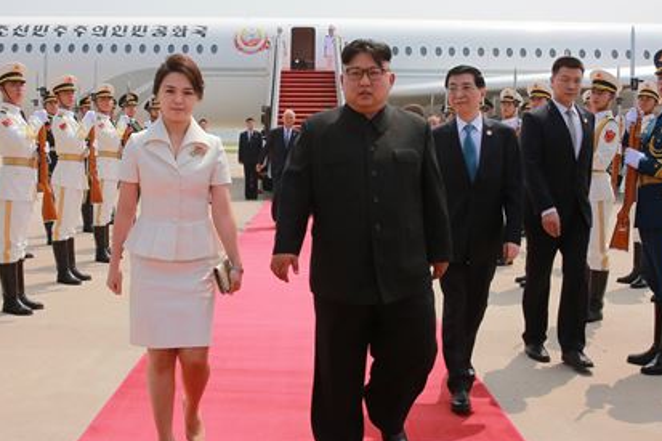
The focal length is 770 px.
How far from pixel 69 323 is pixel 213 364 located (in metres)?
1.71

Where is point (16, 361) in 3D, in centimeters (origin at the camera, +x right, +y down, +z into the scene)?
(-204, 91, 495)

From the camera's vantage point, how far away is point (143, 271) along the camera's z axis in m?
3.21

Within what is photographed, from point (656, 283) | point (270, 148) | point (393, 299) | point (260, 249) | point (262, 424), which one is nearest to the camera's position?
point (393, 299)

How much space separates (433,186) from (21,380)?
280 cm

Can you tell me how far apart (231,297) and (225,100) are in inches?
542

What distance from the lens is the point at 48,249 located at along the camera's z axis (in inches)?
392

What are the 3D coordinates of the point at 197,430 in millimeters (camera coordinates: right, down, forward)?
(-608, 956, 3531)

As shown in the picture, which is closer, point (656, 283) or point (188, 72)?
point (188, 72)

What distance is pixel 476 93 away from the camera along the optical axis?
430 centimetres

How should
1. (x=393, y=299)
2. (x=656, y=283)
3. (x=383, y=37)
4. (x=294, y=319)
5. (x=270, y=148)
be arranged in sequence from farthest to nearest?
(x=383, y=37), (x=270, y=148), (x=294, y=319), (x=656, y=283), (x=393, y=299)

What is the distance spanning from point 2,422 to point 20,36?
17.9 metres

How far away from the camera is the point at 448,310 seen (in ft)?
14.4

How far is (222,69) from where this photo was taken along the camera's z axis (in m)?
19.7

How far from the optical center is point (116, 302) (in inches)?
268

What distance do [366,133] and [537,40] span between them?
18746 mm

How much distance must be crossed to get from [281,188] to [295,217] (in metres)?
0.16

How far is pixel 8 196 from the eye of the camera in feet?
20.6

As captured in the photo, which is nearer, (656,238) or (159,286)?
(159,286)

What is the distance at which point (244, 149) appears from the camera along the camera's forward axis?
52.4 feet

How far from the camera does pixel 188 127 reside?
3.30 meters

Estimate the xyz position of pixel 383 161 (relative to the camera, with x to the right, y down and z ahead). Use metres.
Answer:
(0.22, -0.25, 3.20)

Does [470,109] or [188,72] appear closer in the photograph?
[188,72]
